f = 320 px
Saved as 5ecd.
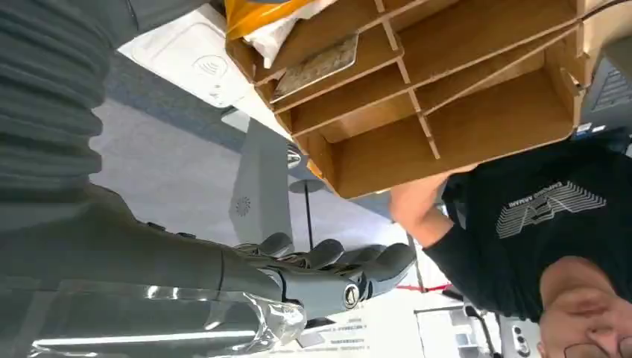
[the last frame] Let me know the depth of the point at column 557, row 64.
23 cm
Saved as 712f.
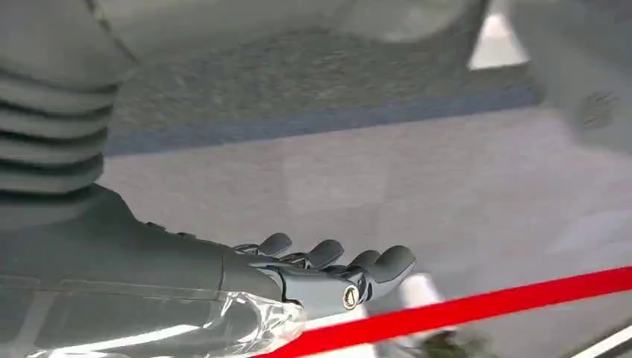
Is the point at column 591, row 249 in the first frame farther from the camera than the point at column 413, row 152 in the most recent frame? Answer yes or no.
No
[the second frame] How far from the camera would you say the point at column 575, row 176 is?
186 cm
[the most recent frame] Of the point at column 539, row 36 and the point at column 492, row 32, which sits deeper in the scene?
The point at column 492, row 32
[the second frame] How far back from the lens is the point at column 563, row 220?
221 cm
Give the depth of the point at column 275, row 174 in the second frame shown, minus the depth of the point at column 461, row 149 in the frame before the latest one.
111 cm
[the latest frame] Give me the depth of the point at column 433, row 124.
138 cm
